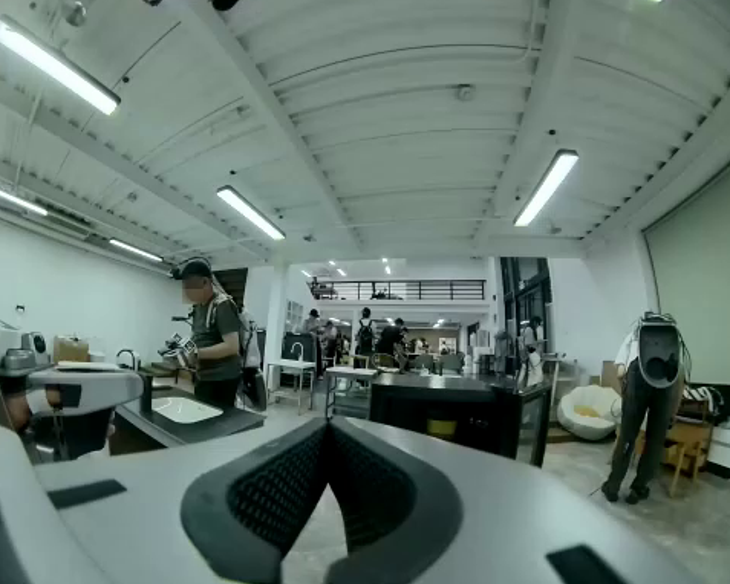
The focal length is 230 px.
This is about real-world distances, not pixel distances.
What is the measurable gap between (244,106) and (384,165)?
1405 millimetres

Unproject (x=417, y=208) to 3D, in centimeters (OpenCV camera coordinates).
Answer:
(69.3, -109.5, 297.7)

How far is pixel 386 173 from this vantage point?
2338mm

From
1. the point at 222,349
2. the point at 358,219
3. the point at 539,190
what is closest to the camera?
the point at 222,349

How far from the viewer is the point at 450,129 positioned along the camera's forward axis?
173.3cm

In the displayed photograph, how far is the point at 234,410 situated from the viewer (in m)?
1.06

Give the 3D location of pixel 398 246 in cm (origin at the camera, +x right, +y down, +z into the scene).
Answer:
(57.2, -76.2, 390.2)

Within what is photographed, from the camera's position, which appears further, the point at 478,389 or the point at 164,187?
the point at 164,187

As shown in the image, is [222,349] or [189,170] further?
[189,170]

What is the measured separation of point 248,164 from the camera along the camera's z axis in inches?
82.26

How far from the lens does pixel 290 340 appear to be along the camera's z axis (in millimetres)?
3975

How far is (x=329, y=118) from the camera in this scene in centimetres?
165.9

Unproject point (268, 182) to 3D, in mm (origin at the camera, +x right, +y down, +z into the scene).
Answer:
(-1087, -1287, 2417)

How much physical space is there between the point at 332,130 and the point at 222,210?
2087 millimetres

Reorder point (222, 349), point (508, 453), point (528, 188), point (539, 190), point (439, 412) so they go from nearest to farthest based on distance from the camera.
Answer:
point (508, 453)
point (439, 412)
point (222, 349)
point (539, 190)
point (528, 188)

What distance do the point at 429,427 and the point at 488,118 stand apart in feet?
7.23

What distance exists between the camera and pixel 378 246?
3.96 metres

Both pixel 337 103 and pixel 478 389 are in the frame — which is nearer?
pixel 478 389

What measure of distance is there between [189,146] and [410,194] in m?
2.47

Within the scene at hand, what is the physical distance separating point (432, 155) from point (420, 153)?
0.12 m

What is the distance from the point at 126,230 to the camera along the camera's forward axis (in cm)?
281.8

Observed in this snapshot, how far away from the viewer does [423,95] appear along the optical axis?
4.732ft

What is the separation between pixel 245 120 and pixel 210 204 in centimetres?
163.4
